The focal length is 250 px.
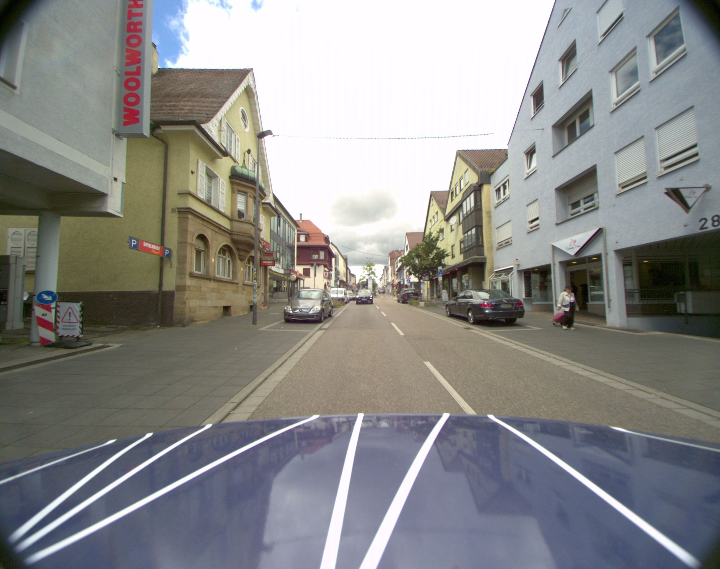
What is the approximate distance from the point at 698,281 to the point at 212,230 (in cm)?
2238

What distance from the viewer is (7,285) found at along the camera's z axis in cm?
609

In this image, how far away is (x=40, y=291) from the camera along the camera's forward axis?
31.3 ft

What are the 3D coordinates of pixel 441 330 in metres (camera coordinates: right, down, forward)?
(3.22, 1.73, 10.21)

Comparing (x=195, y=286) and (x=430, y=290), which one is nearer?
(x=195, y=286)

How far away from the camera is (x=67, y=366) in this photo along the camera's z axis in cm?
541

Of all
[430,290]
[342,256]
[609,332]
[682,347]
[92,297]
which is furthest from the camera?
[342,256]

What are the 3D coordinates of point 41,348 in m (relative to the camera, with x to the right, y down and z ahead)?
(-7.74, 1.48, 6.13)

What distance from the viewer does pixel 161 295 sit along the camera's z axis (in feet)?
31.2

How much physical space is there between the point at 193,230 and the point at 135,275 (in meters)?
2.67

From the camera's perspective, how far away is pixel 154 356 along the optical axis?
20.3ft

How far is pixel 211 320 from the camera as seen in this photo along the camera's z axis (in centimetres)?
1121

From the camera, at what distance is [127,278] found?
31.6 feet

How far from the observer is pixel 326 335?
924cm

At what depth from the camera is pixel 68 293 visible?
9.41m

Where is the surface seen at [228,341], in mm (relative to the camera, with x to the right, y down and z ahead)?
(-4281, 1728, 8124)

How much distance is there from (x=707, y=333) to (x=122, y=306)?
830 inches

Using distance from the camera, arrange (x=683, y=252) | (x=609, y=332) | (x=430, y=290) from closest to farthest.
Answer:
(x=609, y=332) < (x=683, y=252) < (x=430, y=290)

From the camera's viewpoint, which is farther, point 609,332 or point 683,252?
point 683,252

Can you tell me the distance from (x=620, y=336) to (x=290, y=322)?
11.7 meters

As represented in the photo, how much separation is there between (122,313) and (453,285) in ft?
82.3

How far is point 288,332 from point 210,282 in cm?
462

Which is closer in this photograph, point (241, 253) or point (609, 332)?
point (609, 332)
